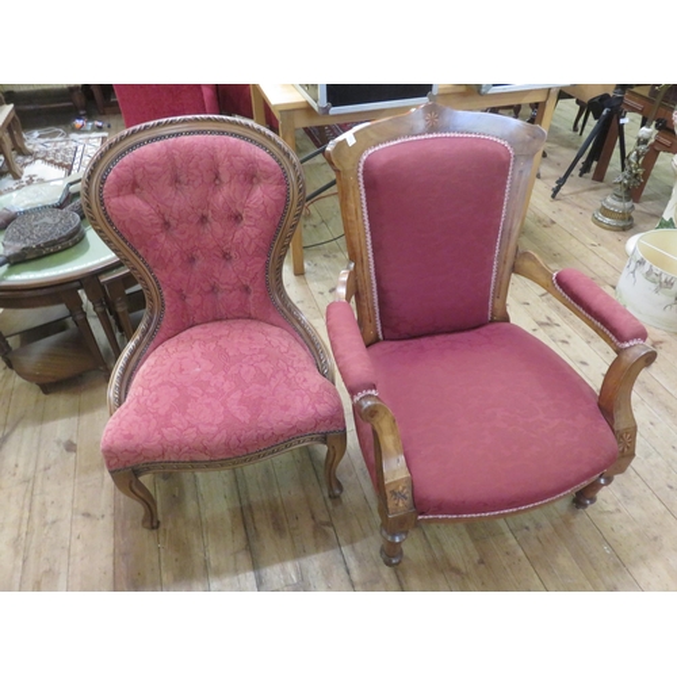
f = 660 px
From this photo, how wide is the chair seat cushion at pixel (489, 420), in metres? It measures about 0.47 m.
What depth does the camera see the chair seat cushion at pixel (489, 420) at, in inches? It's roughly 49 in from the lens.
